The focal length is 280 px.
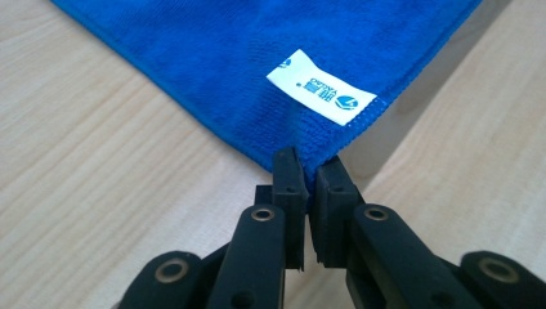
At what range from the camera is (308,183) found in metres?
0.094

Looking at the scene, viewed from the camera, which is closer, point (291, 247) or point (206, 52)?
point (291, 247)

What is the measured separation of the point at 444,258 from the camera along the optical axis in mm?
115

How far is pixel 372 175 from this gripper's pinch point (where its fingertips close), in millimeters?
41

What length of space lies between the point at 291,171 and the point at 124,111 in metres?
0.114

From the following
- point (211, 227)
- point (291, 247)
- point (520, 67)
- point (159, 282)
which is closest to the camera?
point (159, 282)

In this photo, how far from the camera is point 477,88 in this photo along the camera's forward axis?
14.5 cm

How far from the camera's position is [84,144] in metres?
0.147

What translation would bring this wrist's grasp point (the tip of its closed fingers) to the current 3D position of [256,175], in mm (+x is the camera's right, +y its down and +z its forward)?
(-17, 2, 16)

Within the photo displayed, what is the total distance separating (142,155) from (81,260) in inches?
2.12

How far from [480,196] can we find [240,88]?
12.4 centimetres

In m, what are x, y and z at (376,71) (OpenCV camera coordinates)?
(0.050, -0.040, 0.135)

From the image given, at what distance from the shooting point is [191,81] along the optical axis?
0.506 ft

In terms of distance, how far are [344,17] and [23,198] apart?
196 mm

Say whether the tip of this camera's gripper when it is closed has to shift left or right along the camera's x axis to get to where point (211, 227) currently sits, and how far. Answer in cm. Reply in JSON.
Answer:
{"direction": "left", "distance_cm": 3.7}

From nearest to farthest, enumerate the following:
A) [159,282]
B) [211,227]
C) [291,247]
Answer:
[159,282], [291,247], [211,227]

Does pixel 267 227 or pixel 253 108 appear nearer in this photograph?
pixel 267 227

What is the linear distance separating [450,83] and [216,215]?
13.8 centimetres

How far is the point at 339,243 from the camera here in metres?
0.078

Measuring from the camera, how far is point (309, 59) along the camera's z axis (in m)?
0.145

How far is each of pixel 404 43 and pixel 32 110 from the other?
0.686 ft

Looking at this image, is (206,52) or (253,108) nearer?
(253,108)

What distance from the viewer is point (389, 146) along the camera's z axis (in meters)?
0.136

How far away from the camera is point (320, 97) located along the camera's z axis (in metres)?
0.125

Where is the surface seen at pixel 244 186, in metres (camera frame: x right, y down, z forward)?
(-0.014, 0.015, 0.132)

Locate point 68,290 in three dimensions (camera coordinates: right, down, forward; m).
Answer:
(-0.088, 0.058, 0.119)

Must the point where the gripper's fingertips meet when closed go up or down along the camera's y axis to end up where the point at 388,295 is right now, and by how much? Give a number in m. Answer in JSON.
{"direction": "down", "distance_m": 0.019}
